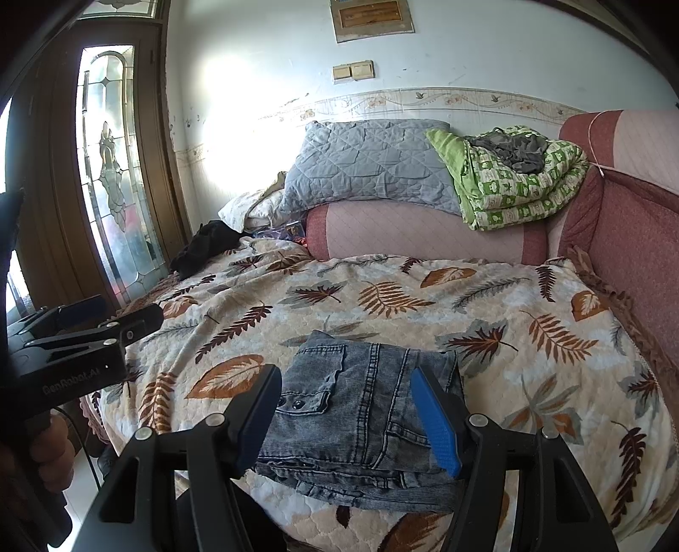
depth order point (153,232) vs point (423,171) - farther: point (153,232)
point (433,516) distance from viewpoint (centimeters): 18.9
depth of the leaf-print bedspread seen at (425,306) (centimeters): 51.9
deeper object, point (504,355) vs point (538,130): point (538,130)
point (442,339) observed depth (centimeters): 42.9
